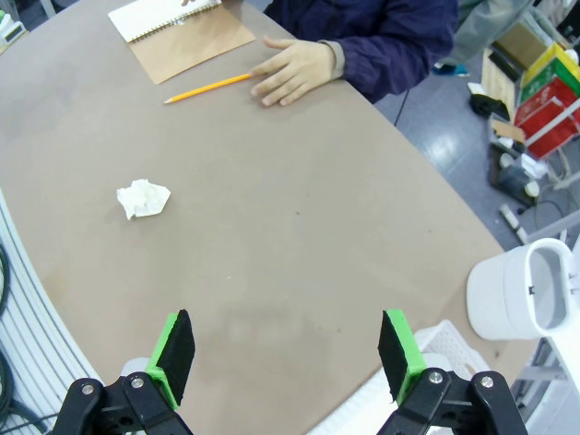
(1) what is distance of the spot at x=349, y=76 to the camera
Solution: 0.548 m
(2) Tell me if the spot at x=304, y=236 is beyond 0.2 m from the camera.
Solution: yes
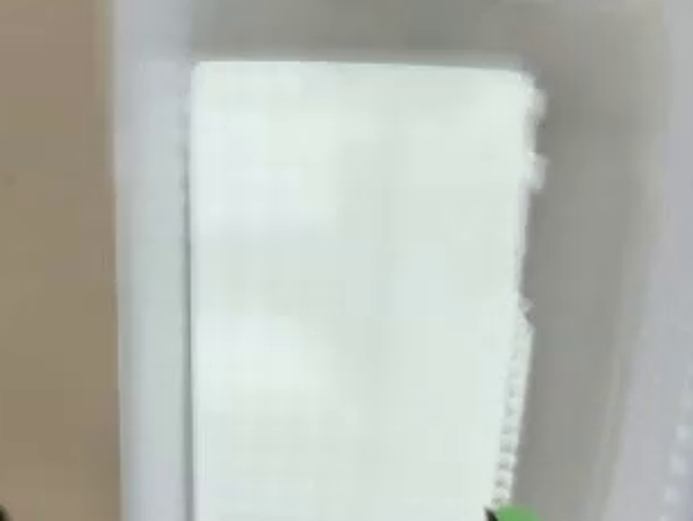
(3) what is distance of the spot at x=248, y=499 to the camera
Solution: 0.355 m
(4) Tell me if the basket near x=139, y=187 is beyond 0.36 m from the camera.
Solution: no
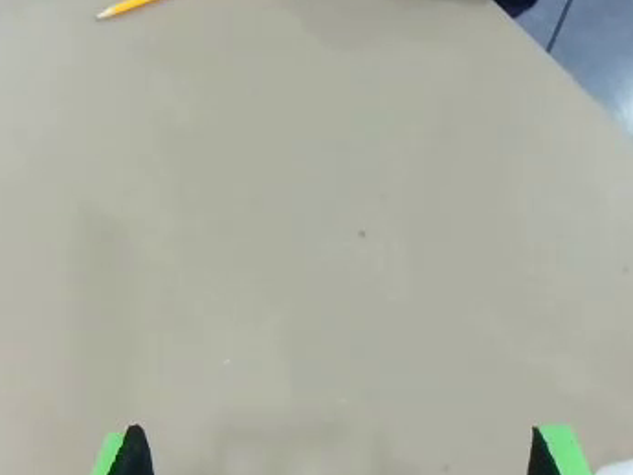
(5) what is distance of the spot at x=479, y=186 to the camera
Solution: 0.488 m
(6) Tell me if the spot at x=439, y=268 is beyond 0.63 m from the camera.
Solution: no
